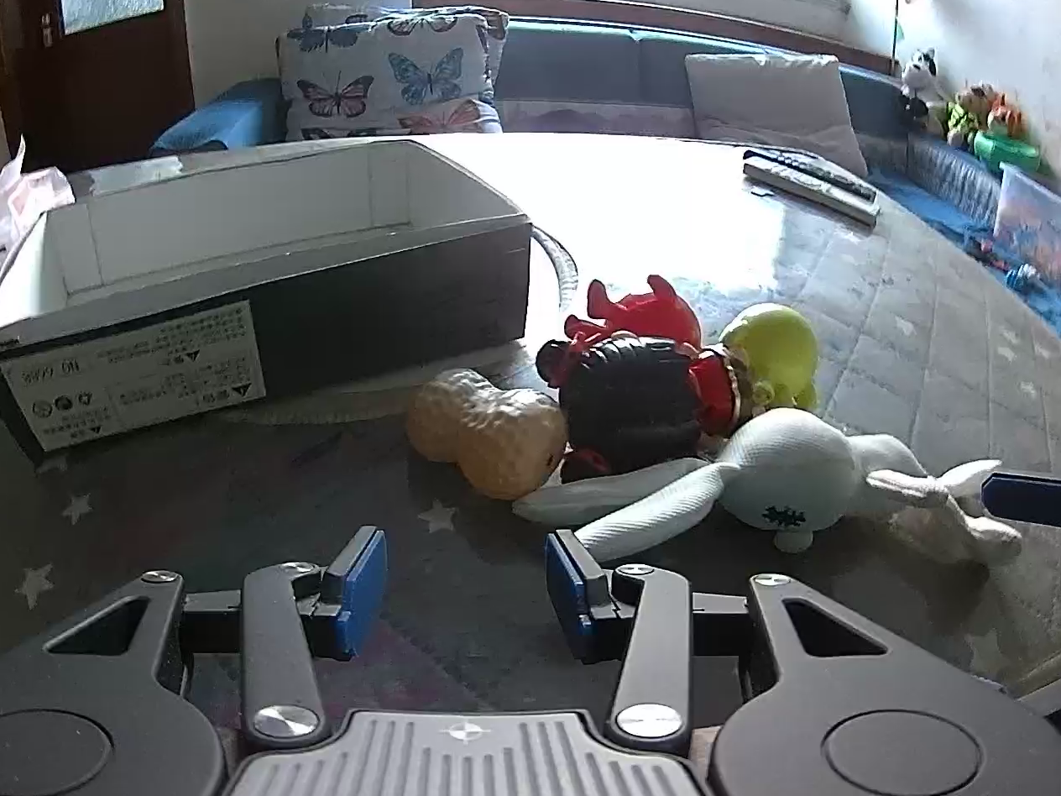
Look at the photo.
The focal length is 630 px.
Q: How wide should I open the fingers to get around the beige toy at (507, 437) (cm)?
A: 3.6 cm or so.
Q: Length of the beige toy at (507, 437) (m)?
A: 0.062 m or so.
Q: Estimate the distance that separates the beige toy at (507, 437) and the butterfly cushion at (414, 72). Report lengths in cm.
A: Roughly 160.9 cm.
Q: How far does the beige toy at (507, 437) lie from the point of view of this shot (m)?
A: 0.224 m.
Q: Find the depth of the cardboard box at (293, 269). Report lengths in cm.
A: I'd say 25.6 cm.
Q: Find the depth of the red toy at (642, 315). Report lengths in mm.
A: 279 mm or so.
